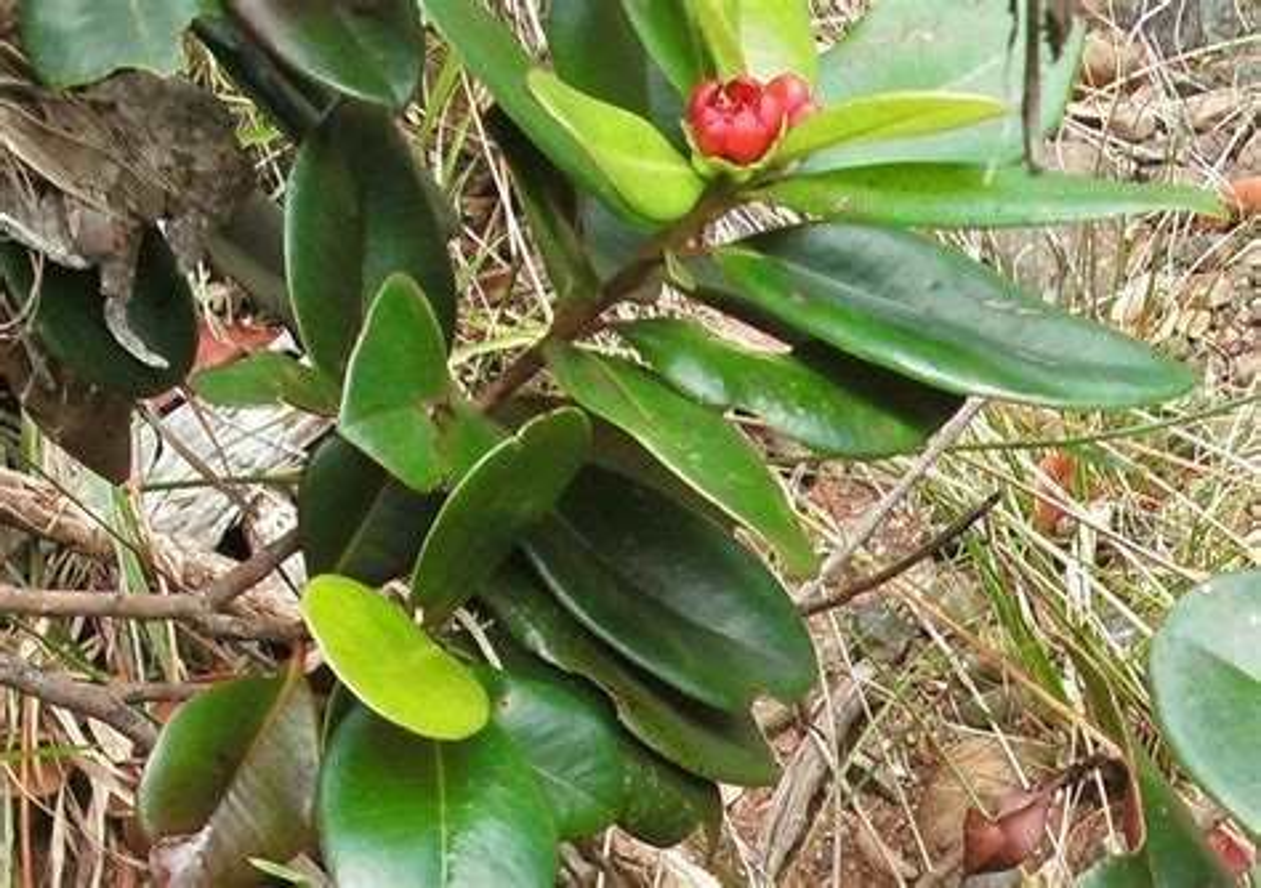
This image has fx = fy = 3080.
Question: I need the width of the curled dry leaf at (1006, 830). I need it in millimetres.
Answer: 17 millimeters, roughly.

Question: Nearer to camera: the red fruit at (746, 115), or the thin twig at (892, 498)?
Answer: That would be the red fruit.

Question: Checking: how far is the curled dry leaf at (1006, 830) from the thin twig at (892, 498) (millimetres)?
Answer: Approximately 112 millimeters.

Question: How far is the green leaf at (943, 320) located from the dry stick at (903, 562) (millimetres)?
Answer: 139 millimeters or so.

